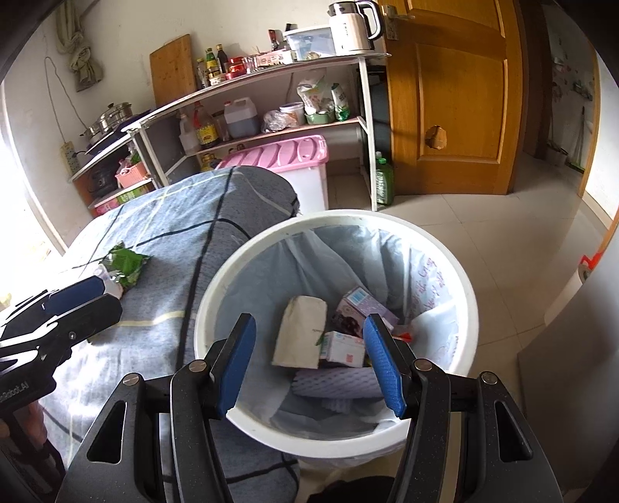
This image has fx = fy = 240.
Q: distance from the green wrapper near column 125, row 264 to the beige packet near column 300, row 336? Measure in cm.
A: Approximately 23.4 cm.
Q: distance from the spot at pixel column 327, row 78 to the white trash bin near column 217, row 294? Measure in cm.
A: Approximately 124.7 cm.
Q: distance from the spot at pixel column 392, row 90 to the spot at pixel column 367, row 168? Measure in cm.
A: Approximately 49.4 cm.
